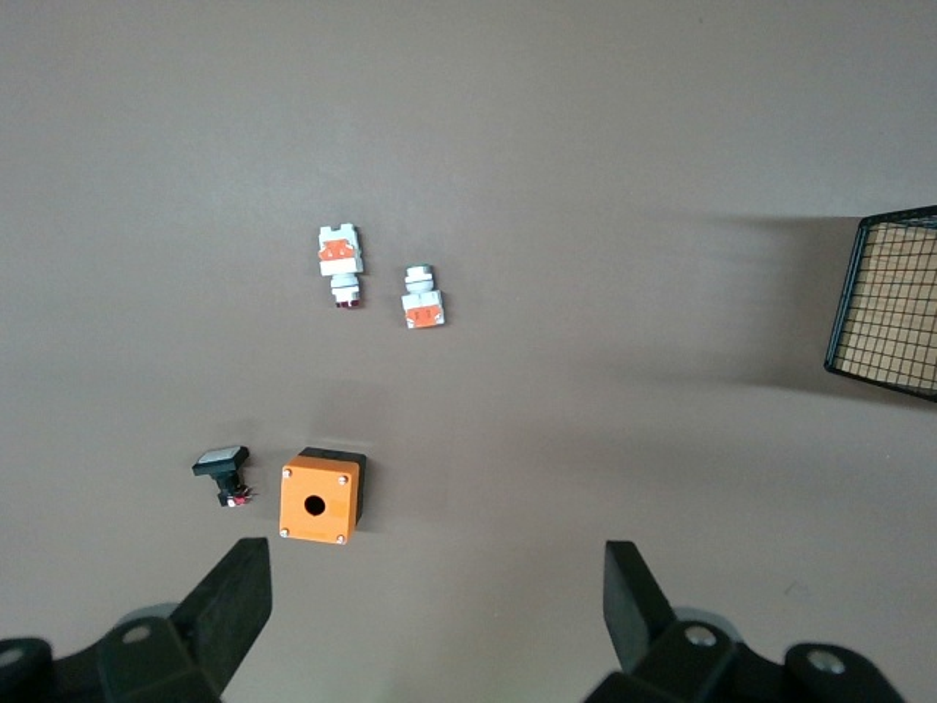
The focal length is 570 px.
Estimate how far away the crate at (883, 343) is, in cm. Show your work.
Actual size: about 16.5 cm
Edges: (880, 216), (880, 385)
Apparent size = 385 - 216 = 169 px
Distance from the camera = focal length * actual size / apparent size = 570 * 16.5 / 169 = 55.7 cm
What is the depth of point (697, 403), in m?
0.600
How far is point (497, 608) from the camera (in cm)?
64.6
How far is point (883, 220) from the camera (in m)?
0.537
